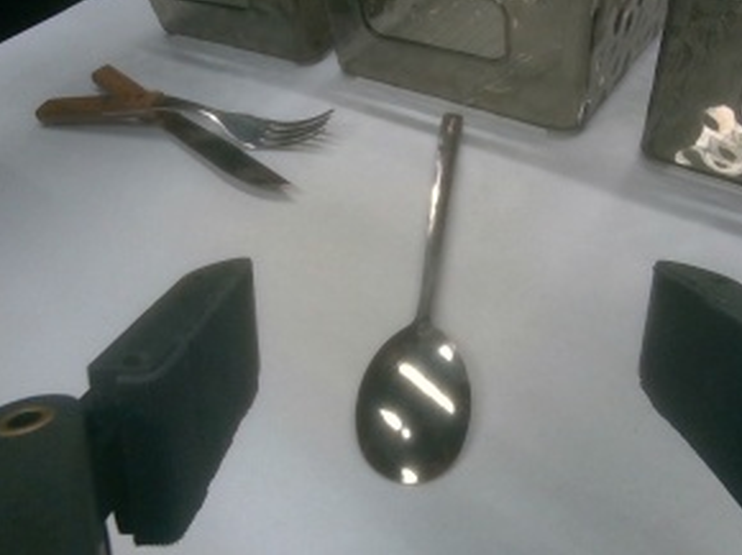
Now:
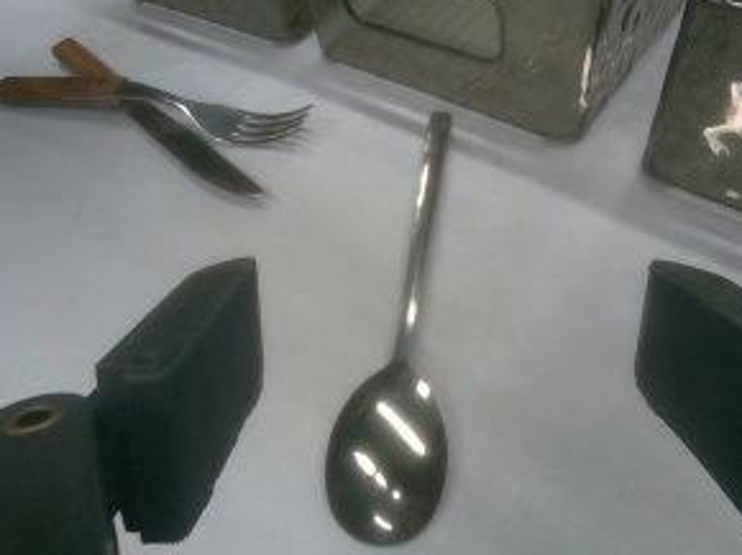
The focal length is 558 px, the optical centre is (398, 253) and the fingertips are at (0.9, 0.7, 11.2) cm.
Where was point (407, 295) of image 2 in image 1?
[428, 266]
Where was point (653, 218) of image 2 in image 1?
[653, 194]
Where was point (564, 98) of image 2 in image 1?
[566, 92]
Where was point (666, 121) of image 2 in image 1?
[660, 105]
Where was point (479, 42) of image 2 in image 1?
[487, 44]
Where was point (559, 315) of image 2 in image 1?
[569, 279]
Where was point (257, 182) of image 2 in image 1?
[284, 178]
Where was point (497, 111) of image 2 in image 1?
[505, 109]
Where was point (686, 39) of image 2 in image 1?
[674, 23]
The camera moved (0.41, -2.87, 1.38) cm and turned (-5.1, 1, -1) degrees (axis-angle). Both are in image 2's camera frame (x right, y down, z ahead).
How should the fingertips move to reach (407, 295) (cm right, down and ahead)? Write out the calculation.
Same point in image 1: (428, 266)
Lens distortion: small
Without the rotation = (428, 266) rotated by (5.1, -1, 1) degrees = (418, 217)
Disparity in y = 217 - 295 = -78 px
Pixels from centre = 217 - 253 = -36 px
Depth = (focal length · move down - pixels from centre · move ahead) / disparity = (558 · (-2.87) - (-36) · 1.38) / (-78) = (-1601.46 - (-49.68)) / (-78) = -1551.78 / (-78) = 19.9 cm
Right of the camera = (x - centre x) · depth / focal length = (407 - 398) · 19.9 / 558 = 0.3 cm
Down from the camera = (y - centre y) · depth / focal length = (295 - 253) · 19.9 / 558 = 1.5 cm
From the fingertips = (right, down, depth) - fingertips = (0.3, 1.5, 19.9) - (0.9, 0.7, 11.2) = (-0.6, 0.8, 8.7) cm
Between the fingers? no
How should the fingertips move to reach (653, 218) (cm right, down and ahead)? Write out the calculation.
Same point in image 1: (653, 194)
Lens distortion: small
Without the rotation = (653, 194) rotated by (5.1, -1, 1) degrees = (646, 148)
Disparity in y = 148 - 218 = -70 px
Pixels from centre = 148 - 253 = -105 px
Depth = (focal length · move down - pixels from centre · move ahead) / disparity = (558 · (-2.87) - (-105) · 1.38) / (-70) = (-1601.46 - (-144.9)) / (-70) = -1456.56 / (-70) = 20.8 cm
Right of the camera = (x - centre x) · depth / focal length = (653 - 398) · 20.8 / 558 = 9.5 cm
Down from the camera = (y - centre y) · depth / focal length = (218 - 253) · 20.8 / 558 = -1.3 cm
From the fingertips = (right, down, depth) - fingertips = (9.5, -1.3, 20.8) - (0.9, 0.7, 11.2) = (8.6, -2.0, 9.6) cm
Between the fingers? no
